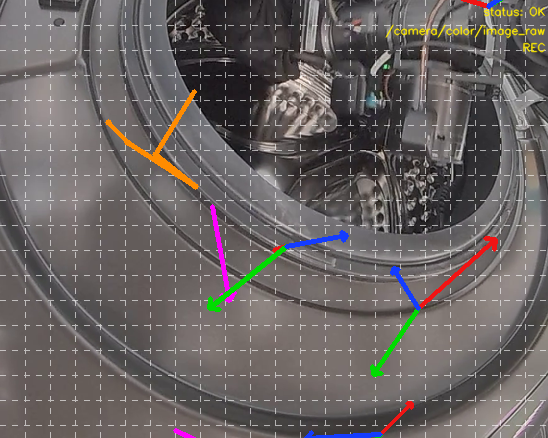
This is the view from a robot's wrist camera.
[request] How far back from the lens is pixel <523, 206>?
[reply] ~20.9 cm
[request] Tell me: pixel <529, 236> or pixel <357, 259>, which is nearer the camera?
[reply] Pixel <357, 259>
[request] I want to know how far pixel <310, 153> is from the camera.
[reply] ~51.0 cm
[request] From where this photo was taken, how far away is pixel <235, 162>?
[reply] ~13.9 cm
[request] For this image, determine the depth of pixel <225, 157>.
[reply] ~13.8 cm
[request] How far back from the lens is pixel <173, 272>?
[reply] ~12.4 cm
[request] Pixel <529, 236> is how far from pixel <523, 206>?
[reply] ~2.7 cm
